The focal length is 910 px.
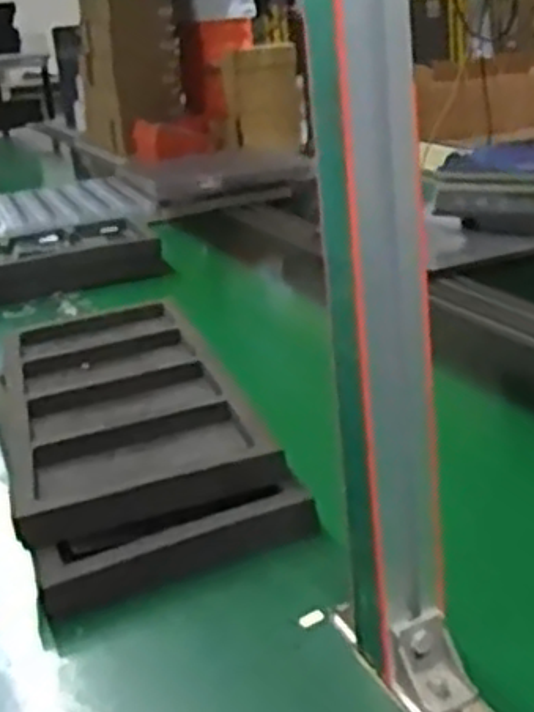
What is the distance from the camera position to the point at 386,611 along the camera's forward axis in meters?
0.57

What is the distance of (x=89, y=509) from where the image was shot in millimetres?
741

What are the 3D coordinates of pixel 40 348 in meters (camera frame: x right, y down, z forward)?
(-0.269, -0.014, 1.100)

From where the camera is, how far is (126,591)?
69.7 cm

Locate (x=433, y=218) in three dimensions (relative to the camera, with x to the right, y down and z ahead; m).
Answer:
(0.290, -0.243, 1.546)

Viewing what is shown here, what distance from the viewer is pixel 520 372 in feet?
6.57

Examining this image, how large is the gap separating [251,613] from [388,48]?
1.321ft

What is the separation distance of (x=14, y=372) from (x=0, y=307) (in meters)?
0.45

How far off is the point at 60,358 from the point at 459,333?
113.8 centimetres

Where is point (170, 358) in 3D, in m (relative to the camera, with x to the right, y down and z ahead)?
(-0.107, -0.002, 1.034)

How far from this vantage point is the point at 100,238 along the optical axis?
158.9 cm

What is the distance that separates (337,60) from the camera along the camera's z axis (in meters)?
0.46

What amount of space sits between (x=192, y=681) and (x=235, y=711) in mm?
38

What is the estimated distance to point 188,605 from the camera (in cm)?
67.8

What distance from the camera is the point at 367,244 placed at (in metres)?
0.49

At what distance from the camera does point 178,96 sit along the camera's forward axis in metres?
2.76
